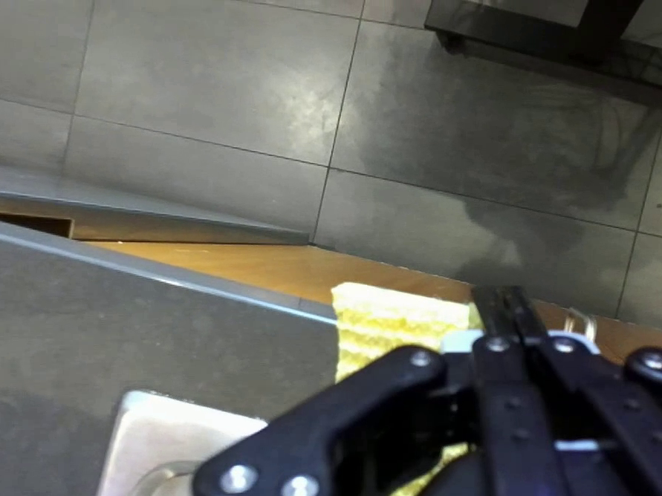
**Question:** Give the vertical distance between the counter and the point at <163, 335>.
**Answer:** about 0.0 cm

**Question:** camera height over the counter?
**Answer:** about 21.7 cm

